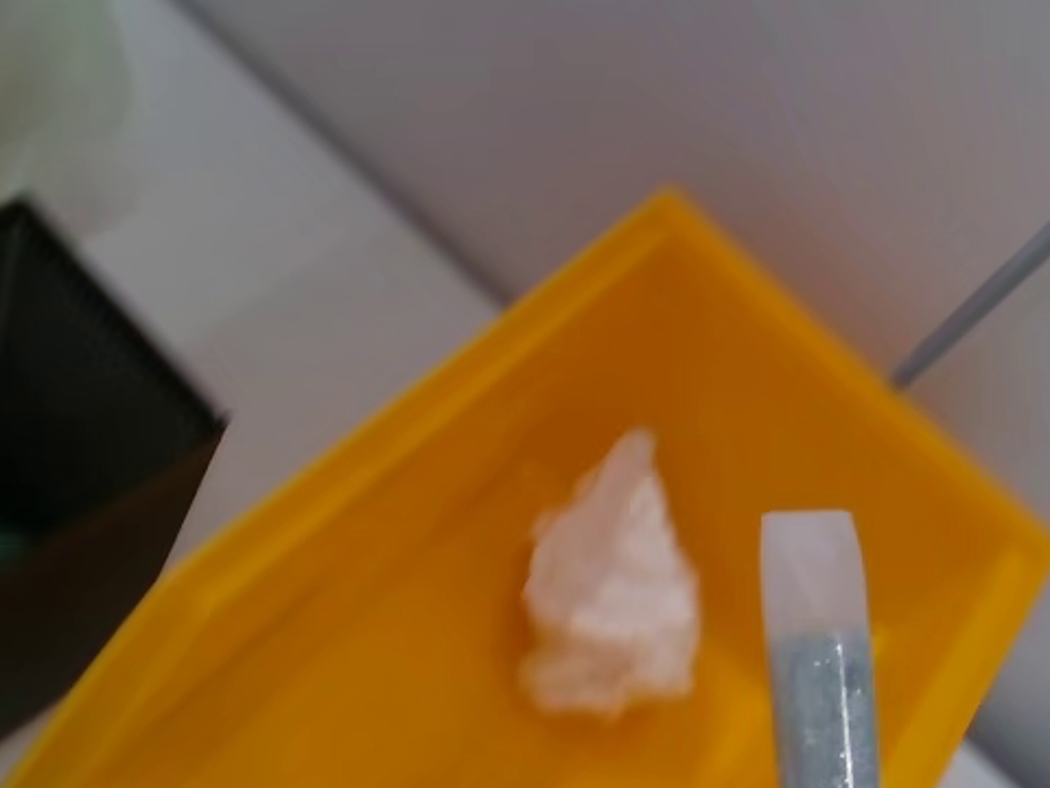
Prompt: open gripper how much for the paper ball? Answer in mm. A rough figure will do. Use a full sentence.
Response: The physical width of the paper ball comes out to 48 millimetres.

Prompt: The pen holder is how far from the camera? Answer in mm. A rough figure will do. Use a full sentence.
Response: From where the picture was taken, the pen holder is about 330 millimetres away.

